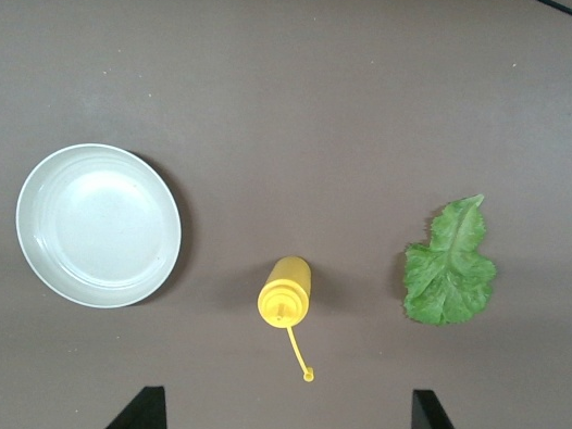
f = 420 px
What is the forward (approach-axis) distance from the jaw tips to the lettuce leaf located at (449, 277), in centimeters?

Around 35.5 centimeters

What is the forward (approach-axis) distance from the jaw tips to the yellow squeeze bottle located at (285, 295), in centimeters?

Around 22.0 centimeters

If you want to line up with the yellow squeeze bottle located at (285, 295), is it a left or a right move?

Left

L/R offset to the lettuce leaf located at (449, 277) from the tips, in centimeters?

Right: 17.4 centimeters

